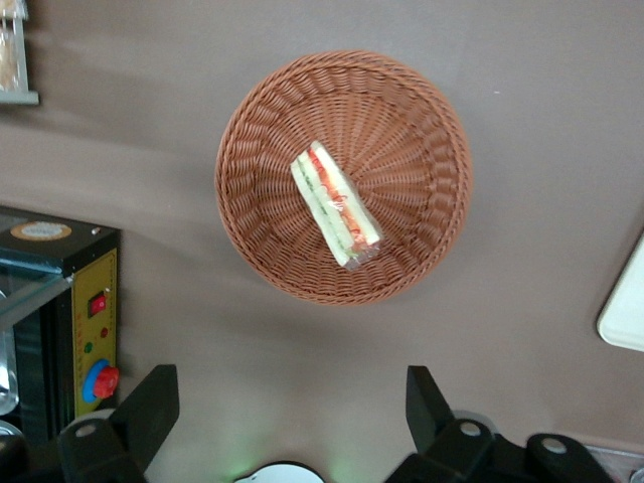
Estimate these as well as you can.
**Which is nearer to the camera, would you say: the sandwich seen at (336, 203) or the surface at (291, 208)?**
The sandwich seen at (336, 203)

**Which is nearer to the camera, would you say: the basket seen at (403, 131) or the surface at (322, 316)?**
The basket seen at (403, 131)

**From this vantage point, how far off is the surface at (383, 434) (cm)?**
63.0 cm

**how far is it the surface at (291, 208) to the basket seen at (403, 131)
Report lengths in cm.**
16.6 cm

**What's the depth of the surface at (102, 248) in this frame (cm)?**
48.6 cm

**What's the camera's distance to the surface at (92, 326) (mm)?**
494 mm

